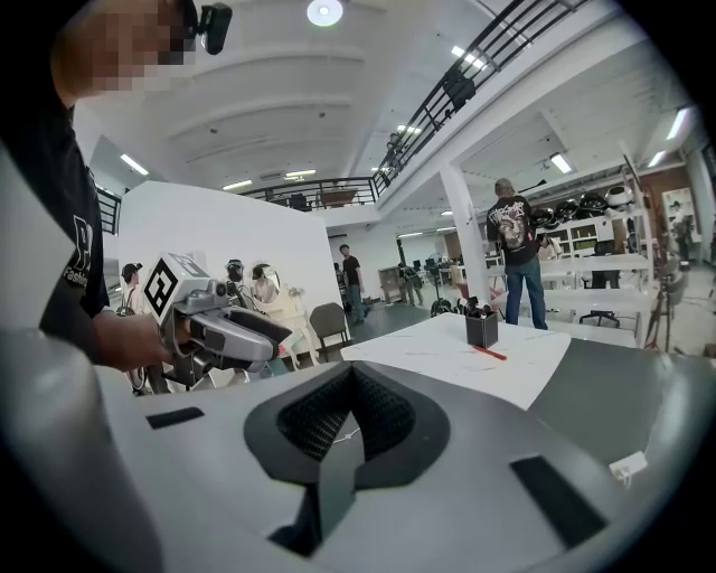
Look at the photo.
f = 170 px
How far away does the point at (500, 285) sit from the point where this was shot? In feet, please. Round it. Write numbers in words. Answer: Ten feet
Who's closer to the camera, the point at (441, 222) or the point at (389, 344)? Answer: The point at (389, 344)
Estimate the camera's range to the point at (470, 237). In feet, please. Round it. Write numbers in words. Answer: Seven feet
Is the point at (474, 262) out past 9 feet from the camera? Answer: No
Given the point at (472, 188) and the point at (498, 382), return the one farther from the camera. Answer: The point at (472, 188)
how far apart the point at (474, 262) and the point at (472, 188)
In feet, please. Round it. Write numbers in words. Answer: Nine feet
